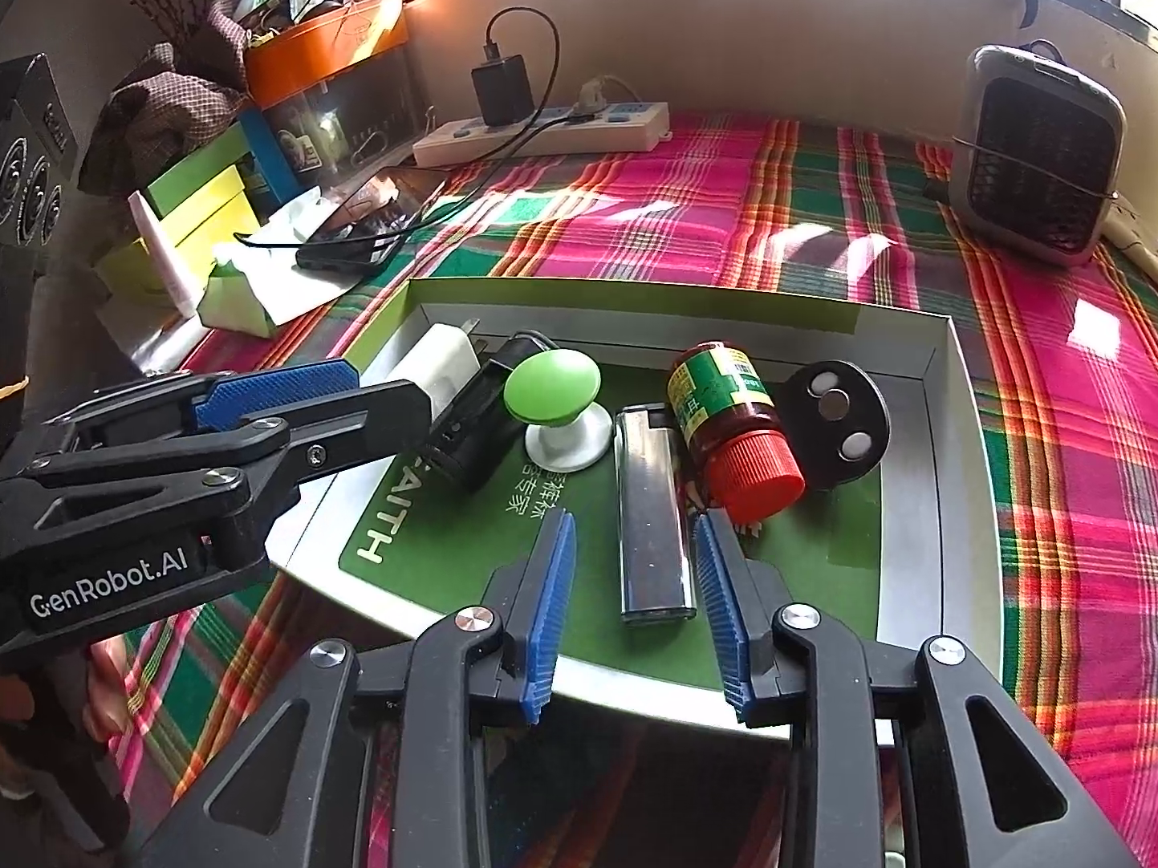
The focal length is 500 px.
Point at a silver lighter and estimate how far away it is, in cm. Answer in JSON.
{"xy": [649, 493], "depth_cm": 15.7}
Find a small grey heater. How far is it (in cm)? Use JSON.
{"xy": [1015, 131], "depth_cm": 19.5}
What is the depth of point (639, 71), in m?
0.440
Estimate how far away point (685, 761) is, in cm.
11.0
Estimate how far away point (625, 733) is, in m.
0.117
